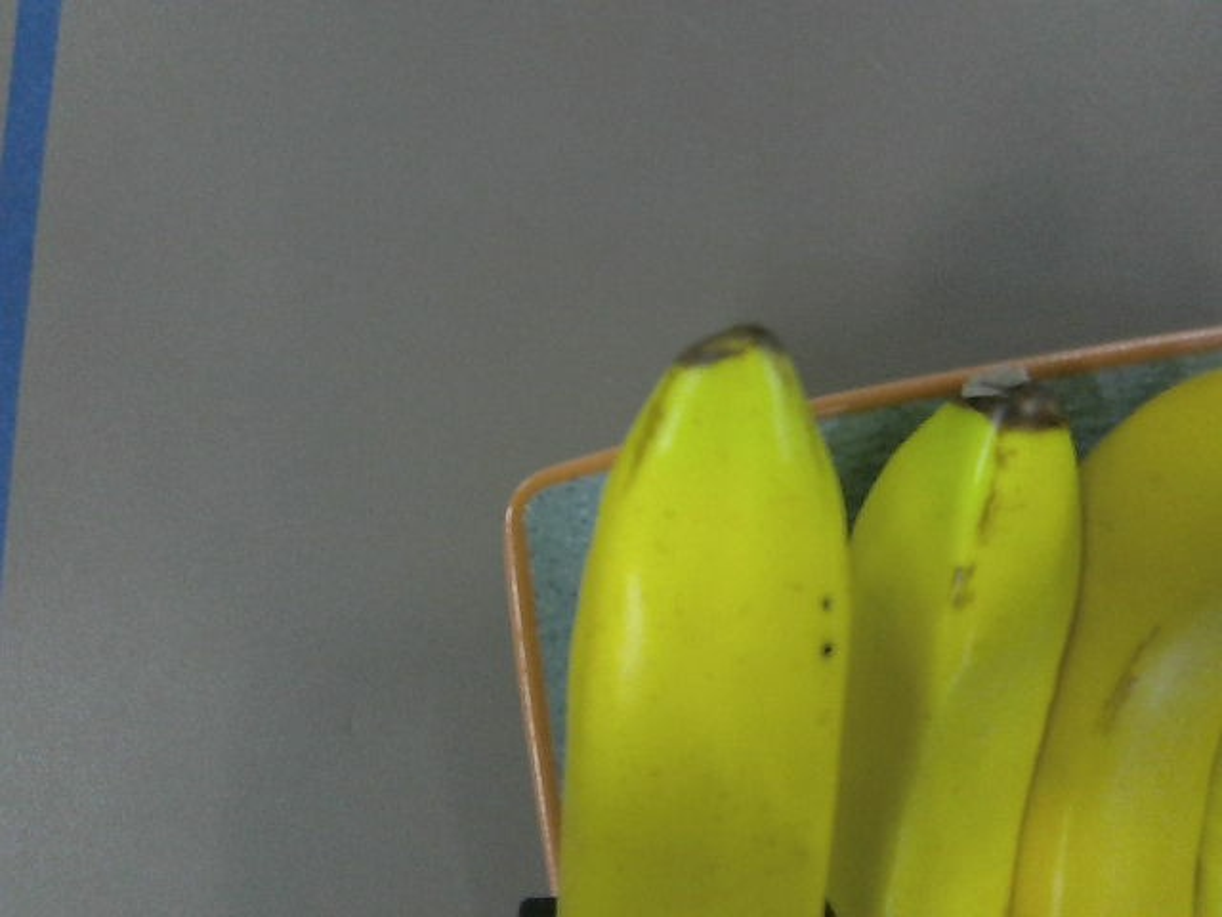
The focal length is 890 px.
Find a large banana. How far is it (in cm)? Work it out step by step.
Position in the image: (711, 640)
Edges: (576, 617), (847, 632)
Span in pixels = sqrt((847 - 576)^2 + (632 - 617)^2) = 271 px
Actual span: about 3.3 cm
Distance = focal length * actual span / span in pixels = 890 * 3.3 / 271 = 10.8 cm
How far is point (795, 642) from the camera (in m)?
0.10
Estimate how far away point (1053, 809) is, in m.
0.15
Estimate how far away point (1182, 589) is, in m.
0.15
